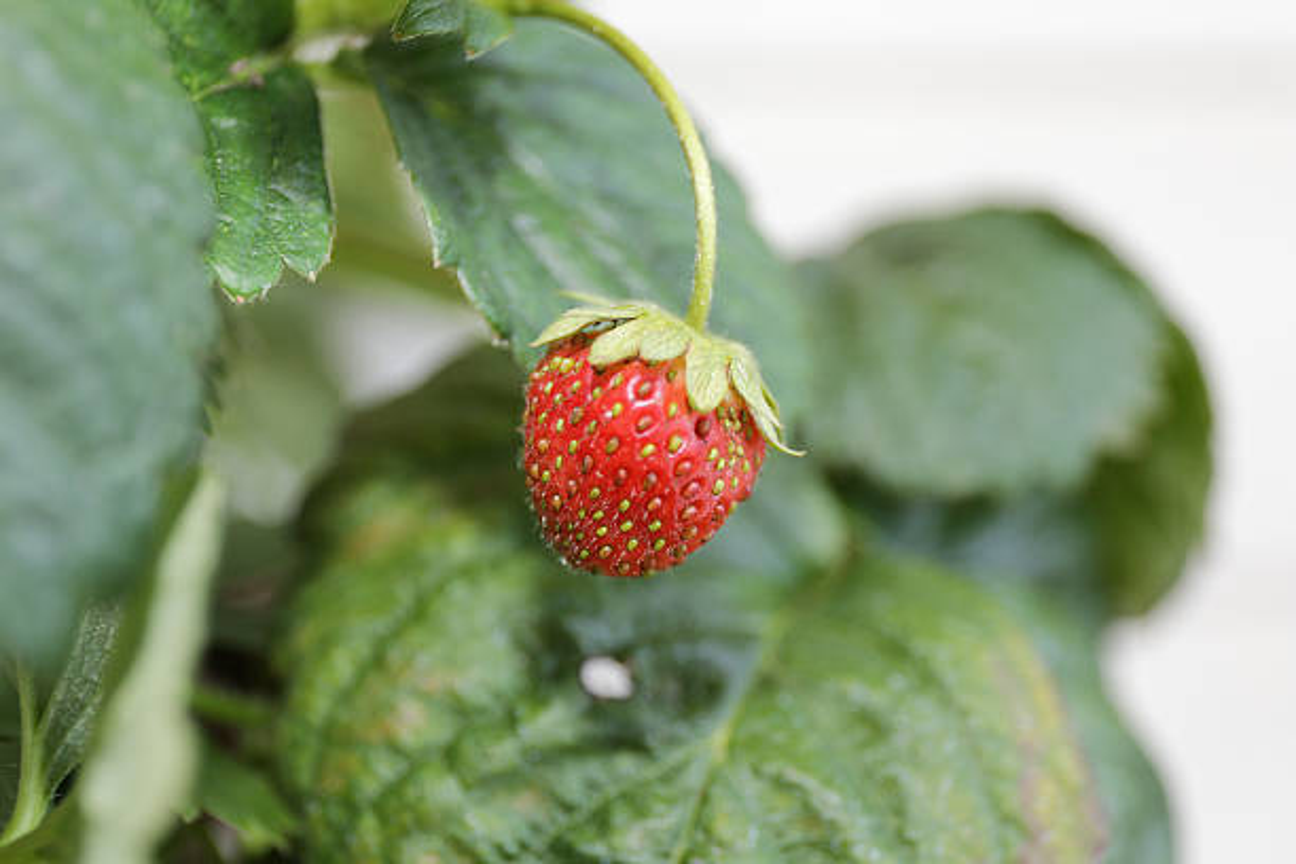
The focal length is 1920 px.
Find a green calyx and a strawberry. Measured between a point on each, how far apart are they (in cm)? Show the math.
Green calyx: pixel (672, 344), depth ≈ 20.0 cm
Strawberry: pixel (640, 437), depth ≈ 20.0 cm
Offset in the image plane ≈ 1.0 cm
Depth offset = 20.0 − 20.0 = 0.0 cm
Distance = √(offset in the image plane² + depth offset²) = √(1.0² + 0.0²) = 1.0 cm
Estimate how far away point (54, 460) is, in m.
0.161
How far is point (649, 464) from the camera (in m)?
0.200
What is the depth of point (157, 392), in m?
0.168
